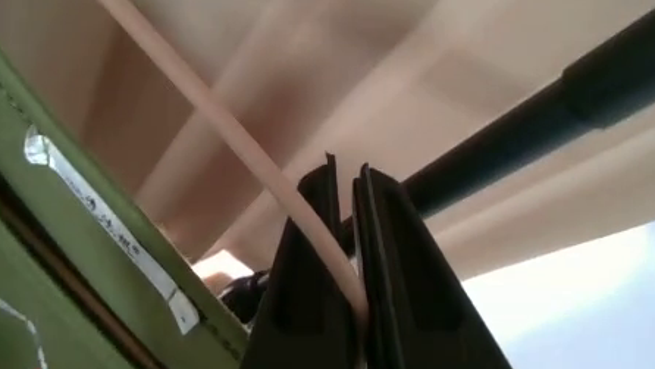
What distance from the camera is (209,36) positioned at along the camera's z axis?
51.8cm

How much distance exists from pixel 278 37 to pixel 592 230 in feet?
2.220

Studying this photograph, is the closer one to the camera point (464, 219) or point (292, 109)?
point (292, 109)

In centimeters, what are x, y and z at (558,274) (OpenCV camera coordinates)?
(45.2, 17.6, 93.2)

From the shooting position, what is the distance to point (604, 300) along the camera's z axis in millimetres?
853

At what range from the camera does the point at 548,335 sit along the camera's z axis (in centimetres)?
92.2

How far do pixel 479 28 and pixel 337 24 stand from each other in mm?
143

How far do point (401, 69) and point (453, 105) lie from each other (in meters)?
0.092

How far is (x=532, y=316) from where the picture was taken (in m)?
0.958

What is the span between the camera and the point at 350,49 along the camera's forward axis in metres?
0.519

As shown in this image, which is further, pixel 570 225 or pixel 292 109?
pixel 570 225

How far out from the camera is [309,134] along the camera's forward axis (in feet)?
2.166

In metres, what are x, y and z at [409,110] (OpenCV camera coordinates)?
(0.103, -0.091, 0.609)

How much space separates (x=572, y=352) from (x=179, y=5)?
0.874 m

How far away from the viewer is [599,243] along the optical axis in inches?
34.74

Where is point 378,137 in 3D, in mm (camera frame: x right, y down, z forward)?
(69, -62, 654)

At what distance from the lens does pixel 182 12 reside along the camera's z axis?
0.494 m

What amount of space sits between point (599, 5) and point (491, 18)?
3.78 inches

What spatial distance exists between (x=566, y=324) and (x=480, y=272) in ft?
0.720

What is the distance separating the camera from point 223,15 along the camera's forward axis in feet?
1.598
